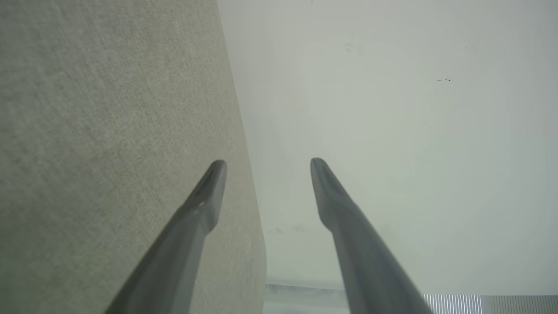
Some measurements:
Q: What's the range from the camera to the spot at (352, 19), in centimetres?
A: 50.0 centimetres.
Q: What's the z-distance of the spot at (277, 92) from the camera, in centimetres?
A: 61.2 centimetres.
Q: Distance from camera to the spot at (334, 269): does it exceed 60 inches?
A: Nope.
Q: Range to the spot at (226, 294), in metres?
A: 0.298 metres.
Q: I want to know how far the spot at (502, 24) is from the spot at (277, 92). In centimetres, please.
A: 58.3 centimetres.
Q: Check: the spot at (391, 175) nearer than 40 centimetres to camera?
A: Nope.
